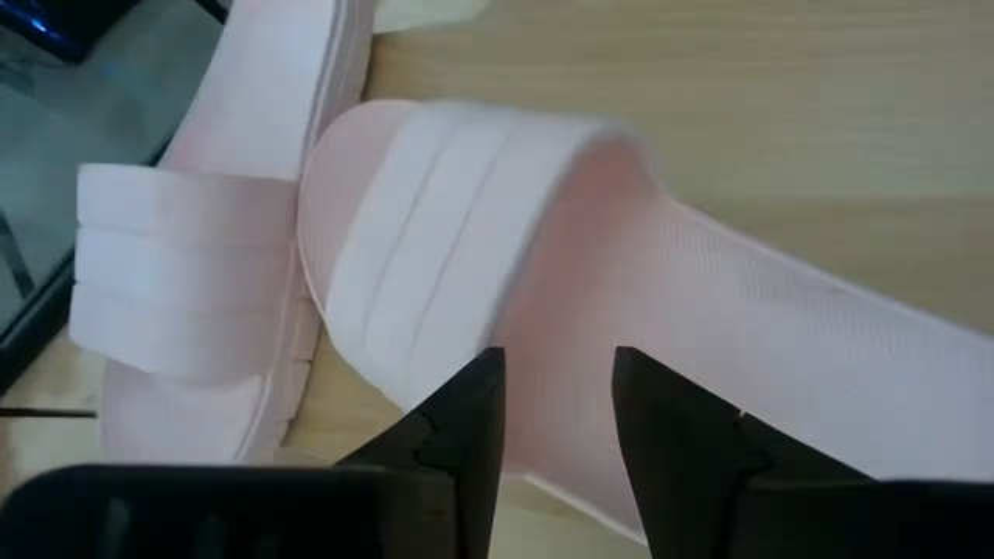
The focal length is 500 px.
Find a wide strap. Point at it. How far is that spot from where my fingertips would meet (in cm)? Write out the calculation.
Where the fingertips would meet: pixel (548, 372), depth: about 11.0 cm
Wide strap: pixel (184, 239), depth: about 18.5 cm
Forward = object depth - fingertip depth = 18.5 - 11.0 = 7.5 cm
Right of the fingertips: about -12.8 cm
Down from the fingertips: about -3.6 cm
Straight-line distance = sqrt(forward^2 + right^2 + down^2) = sqrt(7.5^2 + (-12.8)^2 + (-3.6)^2) = 15.3 cm
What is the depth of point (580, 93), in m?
0.199
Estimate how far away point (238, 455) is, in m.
0.189
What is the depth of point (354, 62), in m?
0.236
